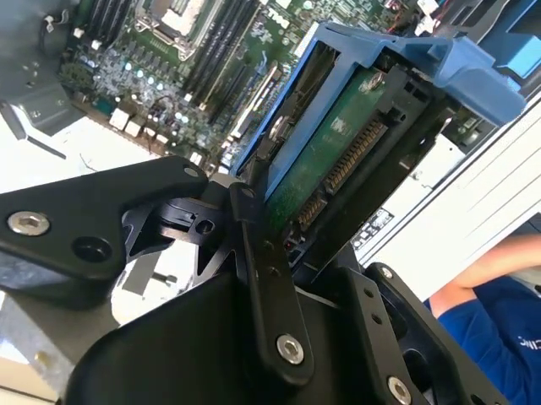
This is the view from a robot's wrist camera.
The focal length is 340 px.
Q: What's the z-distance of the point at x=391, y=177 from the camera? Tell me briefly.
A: From where the picture was taken, the point at x=391, y=177 is about 99 millimetres away.
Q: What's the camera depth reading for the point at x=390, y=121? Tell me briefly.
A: The camera sees the point at x=390, y=121 at a depth of 95 millimetres.
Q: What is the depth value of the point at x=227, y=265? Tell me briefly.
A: The point at x=227, y=265 lies at roughly 99 millimetres from the camera.
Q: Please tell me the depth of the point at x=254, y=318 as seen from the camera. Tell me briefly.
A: Measured from the camera, the point at x=254, y=318 is 70 millimetres away.
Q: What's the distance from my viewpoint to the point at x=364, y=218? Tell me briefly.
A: In this image, the depth of the point at x=364, y=218 is roughly 106 millimetres.
